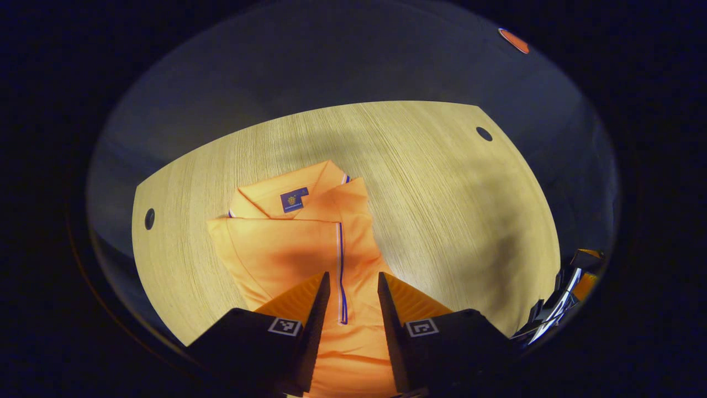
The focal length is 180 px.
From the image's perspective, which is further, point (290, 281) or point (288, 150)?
point (288, 150)

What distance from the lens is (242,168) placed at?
0.264m

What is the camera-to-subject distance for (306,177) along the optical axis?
249 millimetres

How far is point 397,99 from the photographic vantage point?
0.352m

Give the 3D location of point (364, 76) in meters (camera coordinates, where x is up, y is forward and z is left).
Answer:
(0.269, 0.251, -0.021)

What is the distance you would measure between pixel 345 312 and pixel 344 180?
0.670 ft

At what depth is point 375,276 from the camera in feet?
0.666

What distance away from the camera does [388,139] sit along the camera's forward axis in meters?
0.301

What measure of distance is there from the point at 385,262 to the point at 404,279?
0.129 ft

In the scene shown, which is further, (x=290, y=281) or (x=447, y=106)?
(x=447, y=106)

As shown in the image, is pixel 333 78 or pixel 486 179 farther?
pixel 486 179

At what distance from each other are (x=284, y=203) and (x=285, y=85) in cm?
23.0

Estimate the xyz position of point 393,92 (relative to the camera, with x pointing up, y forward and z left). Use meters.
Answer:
(0.284, 0.318, -0.090)

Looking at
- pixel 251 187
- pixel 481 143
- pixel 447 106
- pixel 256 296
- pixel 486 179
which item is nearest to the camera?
pixel 256 296

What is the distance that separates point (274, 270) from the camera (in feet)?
0.630

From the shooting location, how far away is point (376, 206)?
246 mm

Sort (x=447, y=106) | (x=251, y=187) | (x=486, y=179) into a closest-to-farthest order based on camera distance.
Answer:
(x=251, y=187) < (x=486, y=179) < (x=447, y=106)

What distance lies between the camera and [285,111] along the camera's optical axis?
11.67 inches

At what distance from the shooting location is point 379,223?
236 millimetres

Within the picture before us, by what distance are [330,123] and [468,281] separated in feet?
1.303

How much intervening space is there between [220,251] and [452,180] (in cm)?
39.1

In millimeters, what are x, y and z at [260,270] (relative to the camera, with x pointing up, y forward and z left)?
(-98, 190, 119)

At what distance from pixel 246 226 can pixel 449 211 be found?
0.302 m
